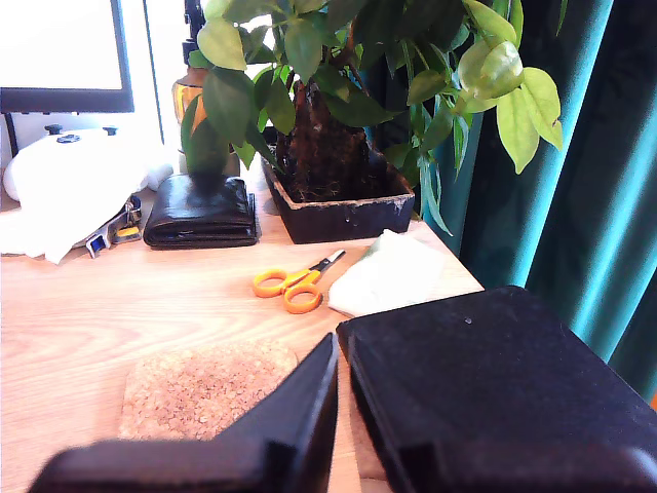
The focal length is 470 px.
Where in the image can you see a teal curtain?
(575, 163)

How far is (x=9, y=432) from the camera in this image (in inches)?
9.49

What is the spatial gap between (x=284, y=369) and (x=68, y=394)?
0.398ft

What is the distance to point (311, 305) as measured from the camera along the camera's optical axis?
13.25 inches

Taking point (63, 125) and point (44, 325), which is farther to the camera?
point (63, 125)

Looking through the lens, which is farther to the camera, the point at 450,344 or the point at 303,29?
the point at 303,29

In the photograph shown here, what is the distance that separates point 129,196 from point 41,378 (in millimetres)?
187

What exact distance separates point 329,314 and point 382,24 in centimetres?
21.9

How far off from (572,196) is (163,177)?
1.792 feet

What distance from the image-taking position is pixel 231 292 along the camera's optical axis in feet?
1.157

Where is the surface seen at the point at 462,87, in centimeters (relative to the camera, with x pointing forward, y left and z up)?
(37.4, -10.2, 12.7)

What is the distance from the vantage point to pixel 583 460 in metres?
0.054

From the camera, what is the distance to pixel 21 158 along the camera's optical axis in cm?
40.9

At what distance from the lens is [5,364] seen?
280mm

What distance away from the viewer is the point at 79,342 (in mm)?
299

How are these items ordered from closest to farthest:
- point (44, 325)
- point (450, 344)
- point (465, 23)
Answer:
1. point (450, 344)
2. point (44, 325)
3. point (465, 23)

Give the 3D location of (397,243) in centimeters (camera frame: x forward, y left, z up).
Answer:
(38.6, -5.2, 0.2)

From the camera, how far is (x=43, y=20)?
1.100 ft
